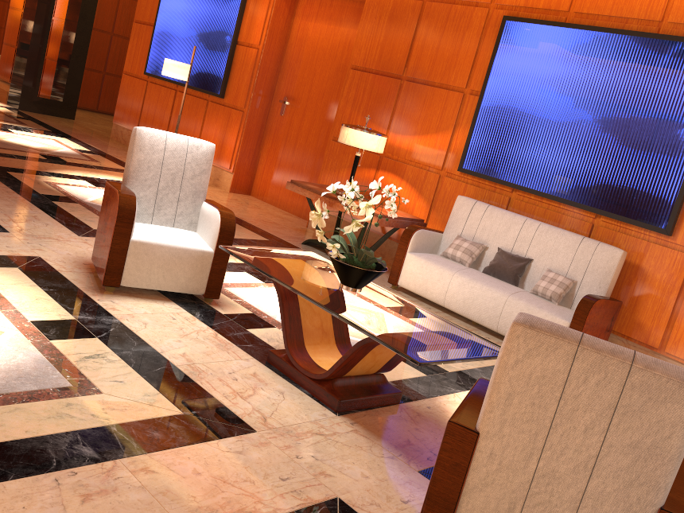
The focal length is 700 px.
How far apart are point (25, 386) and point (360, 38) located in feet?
18.7

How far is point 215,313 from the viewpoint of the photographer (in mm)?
4355

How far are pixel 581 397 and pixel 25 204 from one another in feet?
16.4

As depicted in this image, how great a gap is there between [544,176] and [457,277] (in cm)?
118

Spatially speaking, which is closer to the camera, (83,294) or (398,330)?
(398,330)

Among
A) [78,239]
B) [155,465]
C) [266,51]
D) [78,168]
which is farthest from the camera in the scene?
[266,51]

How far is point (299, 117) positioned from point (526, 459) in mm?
7064

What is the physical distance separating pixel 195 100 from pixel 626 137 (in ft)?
19.6

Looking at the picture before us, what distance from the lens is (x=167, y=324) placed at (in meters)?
3.96

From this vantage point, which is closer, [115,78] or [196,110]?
[196,110]

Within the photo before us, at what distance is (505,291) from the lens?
5528 mm

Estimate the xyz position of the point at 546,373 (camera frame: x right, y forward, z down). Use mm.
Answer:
(591, 2050, 337)

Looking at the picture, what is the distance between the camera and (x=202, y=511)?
2383 mm

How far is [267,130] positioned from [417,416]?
6.13m

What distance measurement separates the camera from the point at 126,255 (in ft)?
13.7

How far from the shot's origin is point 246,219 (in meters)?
7.57

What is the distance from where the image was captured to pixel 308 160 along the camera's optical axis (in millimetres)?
8582

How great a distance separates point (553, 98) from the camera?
5.98 metres

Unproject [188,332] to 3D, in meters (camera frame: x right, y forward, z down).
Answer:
(-0.85, 3.93, 0.42)

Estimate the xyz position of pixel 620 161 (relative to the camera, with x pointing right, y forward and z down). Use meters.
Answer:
(2.21, 5.58, -0.75)

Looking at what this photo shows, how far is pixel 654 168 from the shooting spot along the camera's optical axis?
541 centimetres

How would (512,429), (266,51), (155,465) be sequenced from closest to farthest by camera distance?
1. (512,429)
2. (155,465)
3. (266,51)

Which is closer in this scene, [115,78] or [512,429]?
[512,429]
